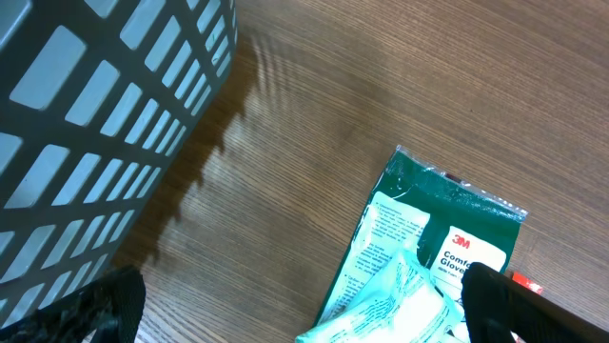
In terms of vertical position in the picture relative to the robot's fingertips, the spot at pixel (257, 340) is further down.
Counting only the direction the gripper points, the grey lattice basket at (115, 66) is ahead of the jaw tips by 6 centimeters.
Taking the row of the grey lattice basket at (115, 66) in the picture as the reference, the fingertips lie below it.
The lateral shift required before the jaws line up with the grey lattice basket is 7 centimeters to the left.
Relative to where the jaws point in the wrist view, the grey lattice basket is 6 centimeters up.
